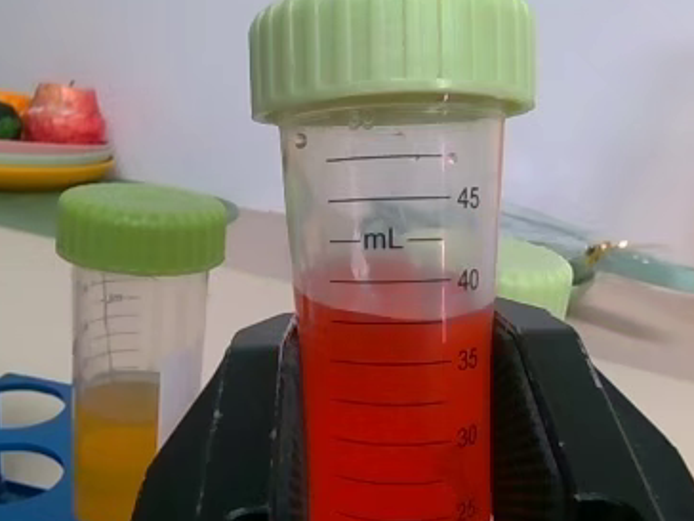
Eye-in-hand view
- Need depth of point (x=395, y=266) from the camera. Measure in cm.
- About 8.4 cm.
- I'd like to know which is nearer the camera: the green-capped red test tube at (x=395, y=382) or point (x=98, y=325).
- The green-capped red test tube at (x=395, y=382).
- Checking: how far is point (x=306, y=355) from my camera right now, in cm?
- About 9.1 cm.
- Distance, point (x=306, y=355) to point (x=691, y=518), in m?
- About 0.045 m.
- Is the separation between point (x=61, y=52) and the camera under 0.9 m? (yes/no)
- Yes.
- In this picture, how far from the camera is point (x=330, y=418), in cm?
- About 8.9 cm.
